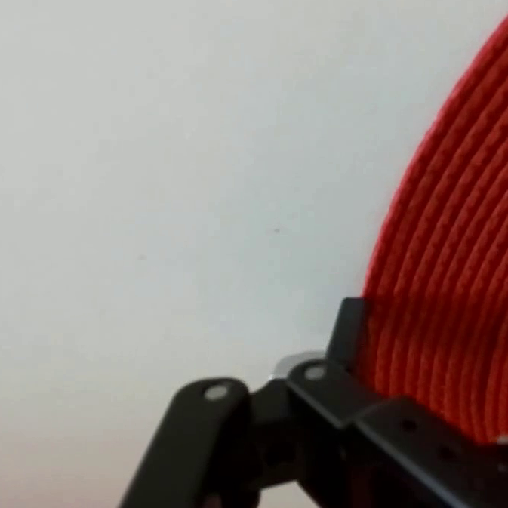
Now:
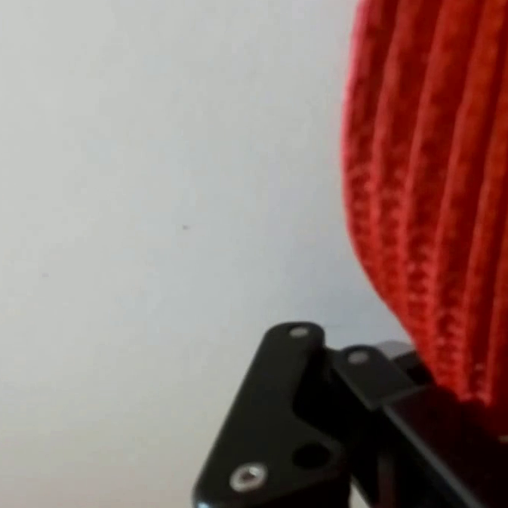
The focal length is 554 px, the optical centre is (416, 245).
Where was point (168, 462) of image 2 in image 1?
hidden
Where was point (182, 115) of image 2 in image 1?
[306, 140]
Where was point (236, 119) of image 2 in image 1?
[350, 149]
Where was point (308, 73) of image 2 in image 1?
[419, 120]
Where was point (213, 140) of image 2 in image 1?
[326, 164]
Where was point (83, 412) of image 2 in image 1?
[141, 388]
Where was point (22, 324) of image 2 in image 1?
[110, 303]
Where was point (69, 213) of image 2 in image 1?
[184, 210]
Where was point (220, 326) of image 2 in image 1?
[287, 322]
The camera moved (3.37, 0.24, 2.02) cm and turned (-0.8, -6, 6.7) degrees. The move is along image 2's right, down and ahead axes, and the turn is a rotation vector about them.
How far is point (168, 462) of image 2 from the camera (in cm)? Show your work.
Match in image 1: hidden, so can't triangulate
Depth ≈ 17.1 cm
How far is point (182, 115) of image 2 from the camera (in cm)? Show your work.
Match in image 1: (306, 140)
Lens distortion: small
Corrected for the turn = (306, 140) rotated by (0.8, 6, -6.7) degrees = (353, 144)
Shift in x = 353 - 182 = 171 px
Pixels from centre = 353 - 416 = -63 px
Depth = (focal length × move right - pixels from centre × move ahead) / shift = (554 × 3.37 - (-63) × 2.02) / 171 = (1866.98 - (-127.26)) / 171 = 1994.24 / 171 = 11.7 cm
